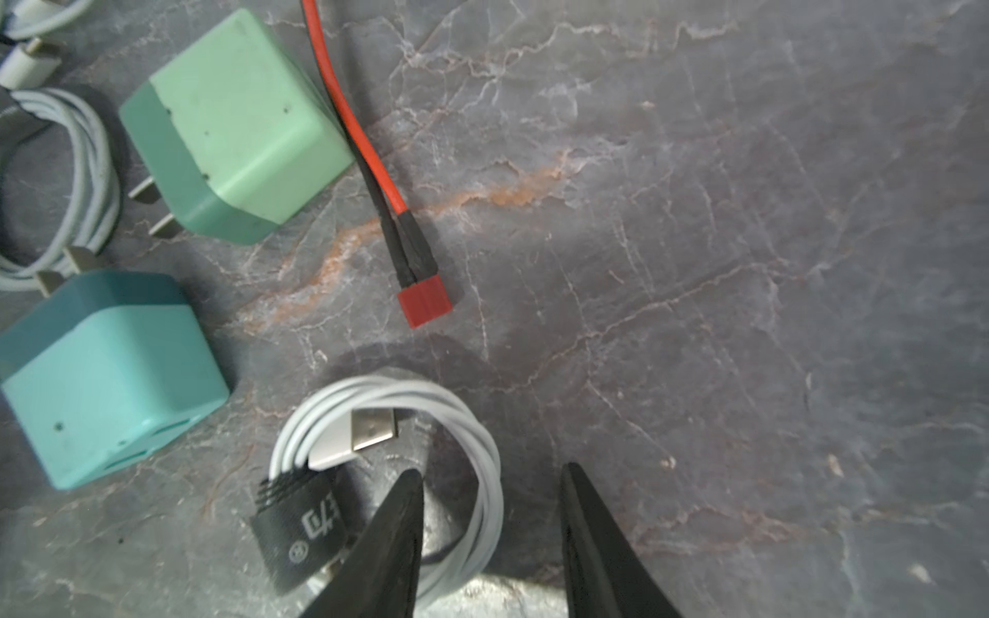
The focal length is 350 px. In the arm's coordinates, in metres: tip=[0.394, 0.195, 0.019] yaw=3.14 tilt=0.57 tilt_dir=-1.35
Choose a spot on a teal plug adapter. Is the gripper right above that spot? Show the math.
Teal plug adapter: pixel (111, 378)
Going straight down, the gripper lands at: (489, 492)
Error right in the picture ≈ -0.097 m
Error up in the picture ≈ 0.031 m
Picture right, in the arm's axes = (cos(yaw), sin(yaw)) = (cos(3.14), sin(3.14)) = (-1.000, 0.002)
Picture up, in the arm's axes = (-sin(yaw), cos(yaw)) = (-0.002, -1.000)
Move = error right · picture right + error up · picture up = -0.097 · (-1.000, 0.002) + 0.031 · (-0.002, -1.000) = (0.097, -0.031) m
Goal = tip + move = (0.394, 0.195) + (0.097, -0.031) = (0.491, 0.164) m
Distance to move = √(0.097² + (-0.031)²) = 0.102 m
Lined up (within 0.02 m)? 0.102 ≥ 0.02, so no
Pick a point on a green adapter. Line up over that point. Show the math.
Green adapter: pixel (228, 121)
Going straight down, the gripper lands at: (489, 492)
Error right in the picture ≈ -0.064 m
Error up in the picture ≈ 0.092 m
Picture right, in the arm's axes = (cos(yaw), sin(yaw)) = (cos(3.14), sin(3.14)) = (-1.000, 0.002)
Picture up, in the arm's axes = (-sin(yaw), cos(yaw)) = (-0.002, -1.000)
Move = error right · picture right + error up · picture up = -0.064 · (-1.000, 0.002) + 0.092 · (-0.002, -1.000) = (0.064, -0.092) m
Goal = tip + move = (0.394, 0.195) + (0.064, -0.092) = (0.458, 0.103) m
Distance to move = √(0.064² + (-0.092)²) = 0.112 m
Lined up before moving (within 0.02 m)? 0.112 ≥ 0.02, so no
